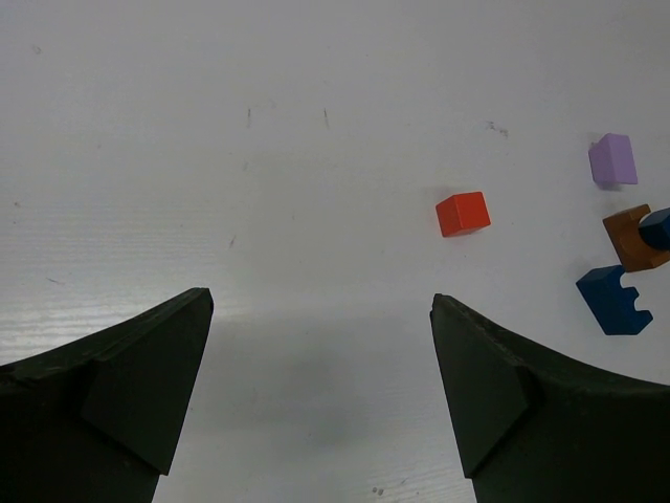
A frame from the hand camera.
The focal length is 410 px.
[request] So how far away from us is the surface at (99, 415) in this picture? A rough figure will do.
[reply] 8 centimetres
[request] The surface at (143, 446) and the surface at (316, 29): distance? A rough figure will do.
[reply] 36 centimetres
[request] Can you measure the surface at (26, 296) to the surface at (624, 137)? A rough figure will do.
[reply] 53 centimetres
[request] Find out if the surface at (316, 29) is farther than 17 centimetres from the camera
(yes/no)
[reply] yes
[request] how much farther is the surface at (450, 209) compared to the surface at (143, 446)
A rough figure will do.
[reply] 24 centimetres
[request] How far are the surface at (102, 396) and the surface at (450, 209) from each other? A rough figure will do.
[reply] 30 centimetres
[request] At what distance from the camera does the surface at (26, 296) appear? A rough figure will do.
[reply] 26 centimetres
